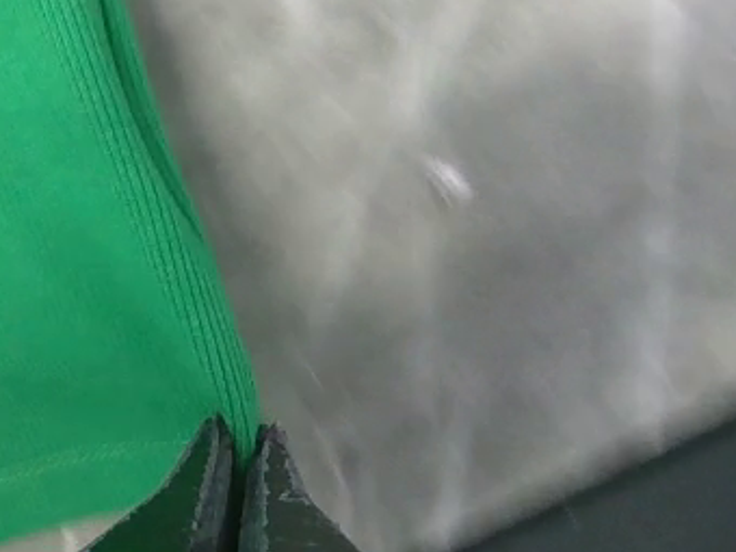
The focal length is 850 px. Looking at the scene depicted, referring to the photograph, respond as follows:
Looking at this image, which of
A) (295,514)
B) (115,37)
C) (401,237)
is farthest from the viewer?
(401,237)

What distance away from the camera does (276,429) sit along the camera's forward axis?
139 mm

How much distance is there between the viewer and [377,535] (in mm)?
186

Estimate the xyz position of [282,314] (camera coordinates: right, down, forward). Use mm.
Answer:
(-18, 8, 175)

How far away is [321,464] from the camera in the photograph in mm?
181

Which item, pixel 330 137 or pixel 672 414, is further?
pixel 672 414

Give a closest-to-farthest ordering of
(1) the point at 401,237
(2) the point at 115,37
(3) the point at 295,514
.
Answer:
(3) the point at 295,514 < (2) the point at 115,37 < (1) the point at 401,237

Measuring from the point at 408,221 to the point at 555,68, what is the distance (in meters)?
0.04

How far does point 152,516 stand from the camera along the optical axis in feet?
0.32

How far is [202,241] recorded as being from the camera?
0.519 ft

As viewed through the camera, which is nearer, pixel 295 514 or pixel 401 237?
pixel 295 514

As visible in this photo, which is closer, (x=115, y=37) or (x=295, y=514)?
(x=295, y=514)

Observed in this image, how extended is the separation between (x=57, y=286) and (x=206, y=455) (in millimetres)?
59

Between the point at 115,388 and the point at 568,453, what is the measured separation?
10.0 cm

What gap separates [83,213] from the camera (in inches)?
6.19

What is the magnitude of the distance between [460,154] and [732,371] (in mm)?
80

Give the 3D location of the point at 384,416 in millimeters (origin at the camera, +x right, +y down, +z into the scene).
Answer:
(3, 30, 182)

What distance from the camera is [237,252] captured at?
0.17 m

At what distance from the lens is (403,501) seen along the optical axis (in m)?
0.19

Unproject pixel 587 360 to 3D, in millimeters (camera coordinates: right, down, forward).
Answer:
(47, 19, 189)

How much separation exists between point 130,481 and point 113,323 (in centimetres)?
3.5

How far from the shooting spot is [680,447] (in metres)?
0.20

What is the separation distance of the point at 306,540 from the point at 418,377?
0.09 m
